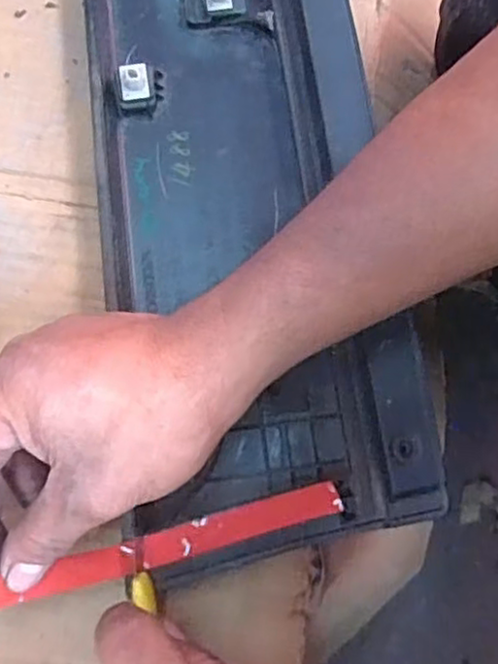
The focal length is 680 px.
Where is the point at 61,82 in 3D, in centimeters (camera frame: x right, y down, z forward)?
(-10.5, -14.0, 35.9)

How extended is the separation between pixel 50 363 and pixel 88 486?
4.7cm

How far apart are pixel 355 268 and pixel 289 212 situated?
0.10 m

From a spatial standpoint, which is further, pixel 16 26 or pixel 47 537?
pixel 16 26

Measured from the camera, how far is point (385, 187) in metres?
0.24

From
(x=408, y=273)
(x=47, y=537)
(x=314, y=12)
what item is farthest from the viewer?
(x=314, y=12)

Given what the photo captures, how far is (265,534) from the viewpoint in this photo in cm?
31.4

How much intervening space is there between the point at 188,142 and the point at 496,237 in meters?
0.17

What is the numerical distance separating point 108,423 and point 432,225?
0.445 ft

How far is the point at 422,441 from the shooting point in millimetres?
307

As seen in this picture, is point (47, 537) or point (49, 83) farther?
point (49, 83)

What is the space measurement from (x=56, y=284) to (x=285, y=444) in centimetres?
13.7

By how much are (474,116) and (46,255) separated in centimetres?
21.9

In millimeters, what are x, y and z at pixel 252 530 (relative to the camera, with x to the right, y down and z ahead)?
(1, 83, 314)

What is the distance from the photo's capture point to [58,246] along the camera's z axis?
34.4cm

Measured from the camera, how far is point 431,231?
240mm

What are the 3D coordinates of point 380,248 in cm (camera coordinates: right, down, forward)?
(4.7, -3.1, 24.3)

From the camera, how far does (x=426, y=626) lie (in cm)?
66.9

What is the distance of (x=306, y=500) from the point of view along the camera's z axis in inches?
12.38

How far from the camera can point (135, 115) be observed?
347 mm

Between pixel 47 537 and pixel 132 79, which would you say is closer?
pixel 47 537

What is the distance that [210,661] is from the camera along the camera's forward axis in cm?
28.0

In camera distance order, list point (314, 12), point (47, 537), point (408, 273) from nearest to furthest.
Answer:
point (408, 273)
point (47, 537)
point (314, 12)
